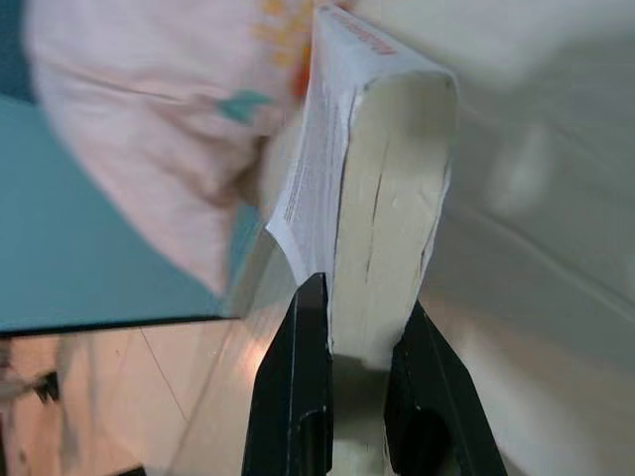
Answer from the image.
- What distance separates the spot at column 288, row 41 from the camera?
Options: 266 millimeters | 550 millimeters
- 266 millimeters
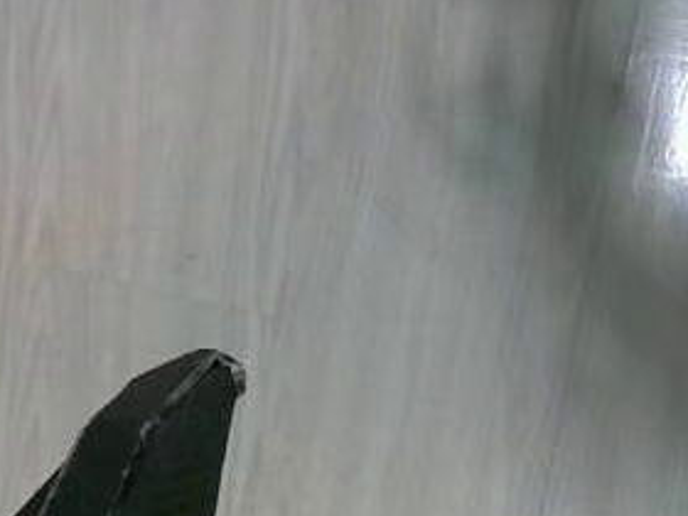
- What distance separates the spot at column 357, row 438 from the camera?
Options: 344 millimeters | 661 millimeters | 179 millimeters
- 661 millimeters
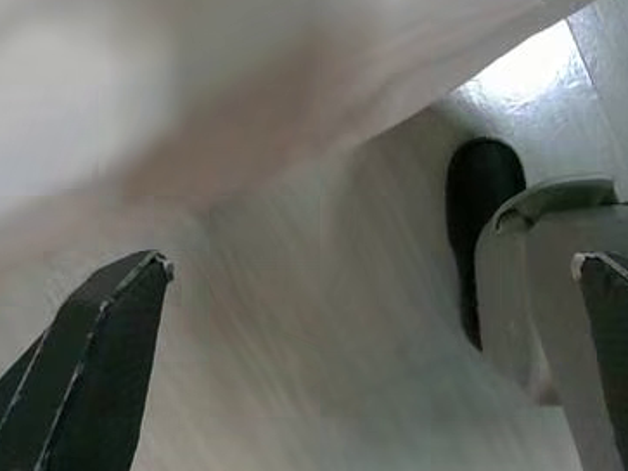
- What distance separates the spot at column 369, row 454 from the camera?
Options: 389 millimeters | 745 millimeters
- 745 millimeters
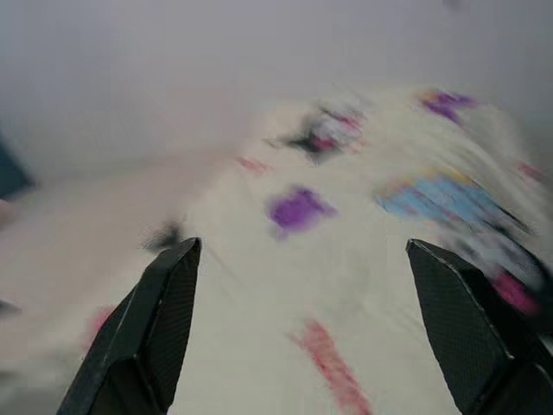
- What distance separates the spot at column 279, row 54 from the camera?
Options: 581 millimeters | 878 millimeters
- 878 millimeters
